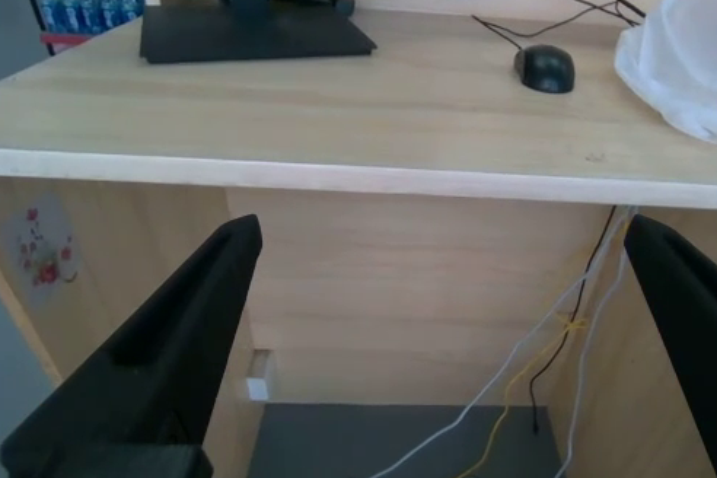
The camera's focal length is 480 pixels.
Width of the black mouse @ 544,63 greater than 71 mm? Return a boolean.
False
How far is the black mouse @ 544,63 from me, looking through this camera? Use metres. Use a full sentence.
The z-distance from the camera to the black mouse @ 544,63 is 0.454 m.
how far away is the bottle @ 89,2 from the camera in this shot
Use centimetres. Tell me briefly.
From the lens, the bottle @ 89,2 is about 149.2 cm away.
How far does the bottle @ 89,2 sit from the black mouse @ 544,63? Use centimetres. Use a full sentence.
As the crow flies, the black mouse @ 544,63 to the bottle @ 89,2 is 165.9 cm.
